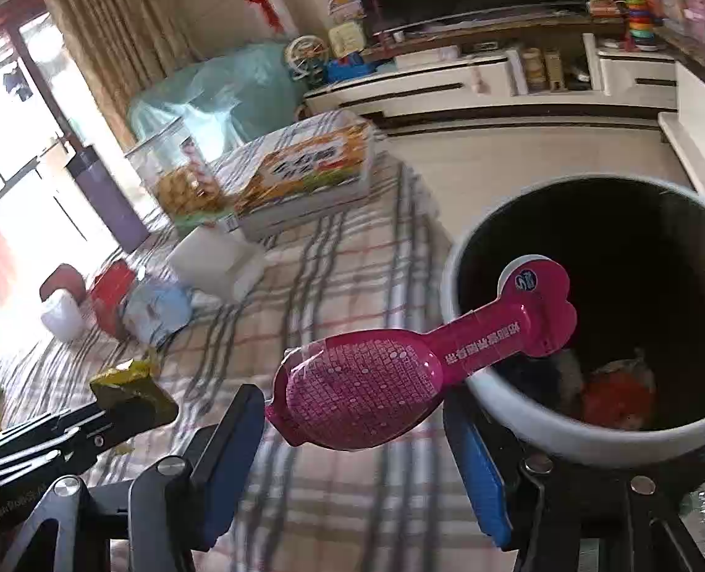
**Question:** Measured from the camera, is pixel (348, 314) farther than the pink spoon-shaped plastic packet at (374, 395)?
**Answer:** yes

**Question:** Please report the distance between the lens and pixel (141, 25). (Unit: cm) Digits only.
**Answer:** 189.8

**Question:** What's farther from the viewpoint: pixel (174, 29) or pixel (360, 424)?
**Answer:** pixel (174, 29)

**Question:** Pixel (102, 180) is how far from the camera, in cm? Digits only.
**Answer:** 49.9

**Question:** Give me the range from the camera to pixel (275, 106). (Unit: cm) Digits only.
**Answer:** 185.7

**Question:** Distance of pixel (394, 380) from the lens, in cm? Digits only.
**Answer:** 10.7

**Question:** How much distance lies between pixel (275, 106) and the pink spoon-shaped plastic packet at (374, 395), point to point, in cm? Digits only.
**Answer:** 205.6

